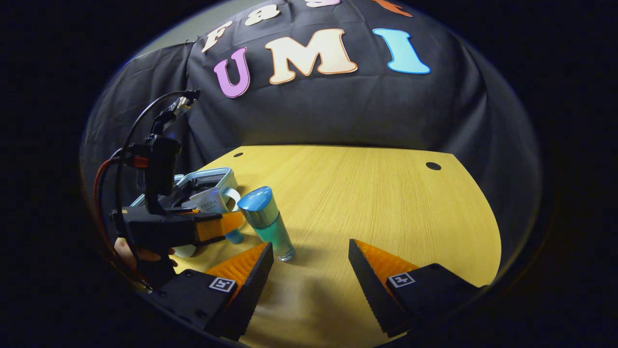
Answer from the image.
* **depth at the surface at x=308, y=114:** 61.2 cm
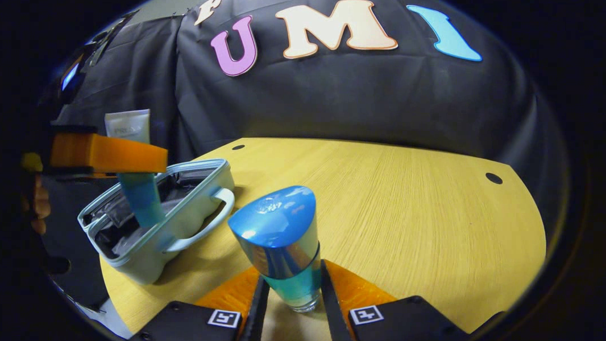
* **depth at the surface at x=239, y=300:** 7.2 cm
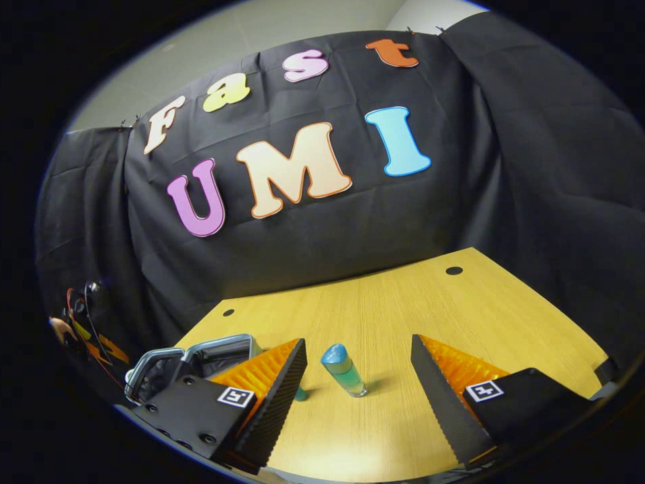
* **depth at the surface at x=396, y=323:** 47.1 cm
